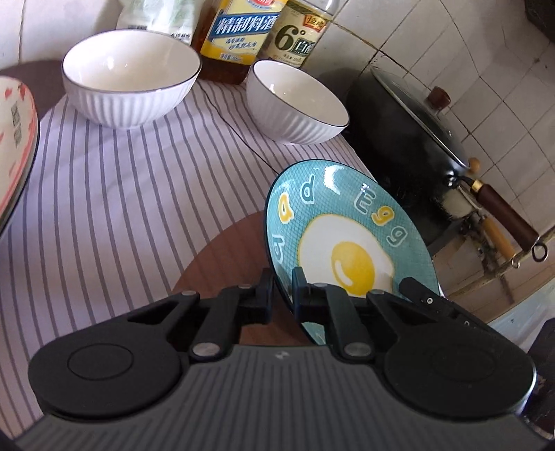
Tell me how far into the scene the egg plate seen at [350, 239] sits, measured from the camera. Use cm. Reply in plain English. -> Looks like 23.5 centimetres.
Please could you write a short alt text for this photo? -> A black gripper at a tilted teal plate decorated with a fried egg, with white bowls behind it.
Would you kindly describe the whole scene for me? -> A black gripper is in front of a teal plate with a picture of a fried egg, held tilted above a striped surface. Two white bowls sit behind it, with some containers at the back. On the right there is a dark lidded pan near a tiled wall.
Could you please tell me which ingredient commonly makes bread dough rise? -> Yeast
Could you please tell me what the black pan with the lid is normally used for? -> Cooking food
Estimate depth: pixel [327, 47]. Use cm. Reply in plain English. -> That's 39.1 centimetres.
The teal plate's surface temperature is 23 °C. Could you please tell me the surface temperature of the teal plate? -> 23 °C
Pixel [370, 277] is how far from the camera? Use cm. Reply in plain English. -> It's 22.2 centimetres away.
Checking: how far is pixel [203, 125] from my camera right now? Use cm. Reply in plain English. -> Looks like 23.5 centimetres.
